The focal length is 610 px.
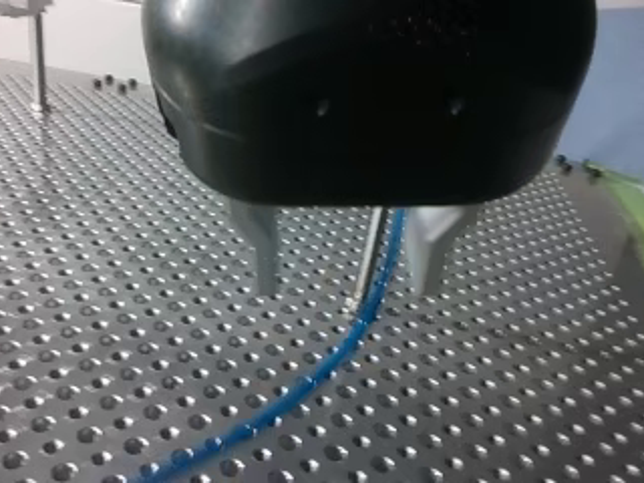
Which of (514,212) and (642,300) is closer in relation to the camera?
(642,300)

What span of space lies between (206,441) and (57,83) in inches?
22.17

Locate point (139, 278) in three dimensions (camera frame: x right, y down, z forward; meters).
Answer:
(-0.106, 0.022, 0.352)

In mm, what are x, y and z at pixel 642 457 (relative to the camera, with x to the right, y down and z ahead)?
(148, 100, 287)

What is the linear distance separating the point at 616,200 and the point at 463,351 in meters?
0.349

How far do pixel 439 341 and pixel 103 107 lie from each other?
45.1 centimetres

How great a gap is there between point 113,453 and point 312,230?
0.238 meters

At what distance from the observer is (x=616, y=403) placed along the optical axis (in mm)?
317

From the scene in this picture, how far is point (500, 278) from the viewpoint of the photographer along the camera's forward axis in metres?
0.422

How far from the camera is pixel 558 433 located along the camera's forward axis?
29.0 cm

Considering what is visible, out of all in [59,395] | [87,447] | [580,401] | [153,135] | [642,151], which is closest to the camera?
[87,447]

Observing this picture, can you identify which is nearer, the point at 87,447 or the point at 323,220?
the point at 87,447

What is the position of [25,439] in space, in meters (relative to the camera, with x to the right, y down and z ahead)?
(-0.117, 0.079, 0.237)

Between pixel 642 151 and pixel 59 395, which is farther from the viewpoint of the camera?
pixel 642 151

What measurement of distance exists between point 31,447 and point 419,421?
0.166 metres

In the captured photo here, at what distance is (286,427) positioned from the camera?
0.265 metres

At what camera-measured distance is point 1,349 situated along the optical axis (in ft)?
0.926

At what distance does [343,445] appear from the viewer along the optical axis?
26.1 centimetres

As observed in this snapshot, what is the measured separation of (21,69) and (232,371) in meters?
0.585

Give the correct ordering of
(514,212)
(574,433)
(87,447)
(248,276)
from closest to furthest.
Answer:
(87,447)
(574,433)
(248,276)
(514,212)

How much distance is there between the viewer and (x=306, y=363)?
0.307 m

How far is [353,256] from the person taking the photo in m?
0.416

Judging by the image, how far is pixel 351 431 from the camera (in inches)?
10.59
